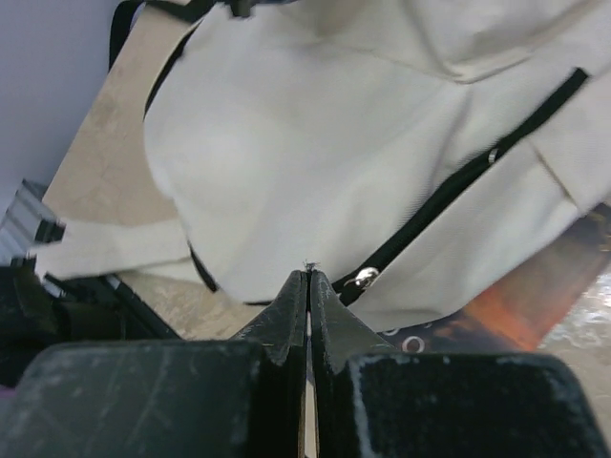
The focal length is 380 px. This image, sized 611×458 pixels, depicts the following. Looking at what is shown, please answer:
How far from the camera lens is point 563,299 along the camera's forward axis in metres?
0.216

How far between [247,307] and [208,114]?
0.540ft

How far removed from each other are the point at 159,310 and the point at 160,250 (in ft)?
0.197

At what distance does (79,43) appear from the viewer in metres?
0.485

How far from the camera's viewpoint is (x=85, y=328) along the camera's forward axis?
1.078 feet

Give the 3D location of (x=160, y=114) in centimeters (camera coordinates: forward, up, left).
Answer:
(30.6, 9.9, 12.5)

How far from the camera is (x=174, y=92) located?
30.4cm

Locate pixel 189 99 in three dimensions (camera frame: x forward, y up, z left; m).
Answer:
(0.293, 0.106, 0.097)

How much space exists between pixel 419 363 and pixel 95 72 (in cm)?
61.9

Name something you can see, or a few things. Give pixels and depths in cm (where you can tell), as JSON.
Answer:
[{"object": "bag", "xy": [315, 144]}, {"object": "metal zipper slider", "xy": [365, 278], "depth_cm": 19.3}]

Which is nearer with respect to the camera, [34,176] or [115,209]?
[115,209]

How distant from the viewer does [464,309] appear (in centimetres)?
23.7

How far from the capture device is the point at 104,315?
35.6cm

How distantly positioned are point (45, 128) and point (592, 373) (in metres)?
0.640

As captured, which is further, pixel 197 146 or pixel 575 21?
pixel 197 146

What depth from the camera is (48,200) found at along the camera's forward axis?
0.496 metres

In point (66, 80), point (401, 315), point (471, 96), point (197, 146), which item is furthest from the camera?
point (66, 80)

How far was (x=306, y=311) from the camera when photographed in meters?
0.103
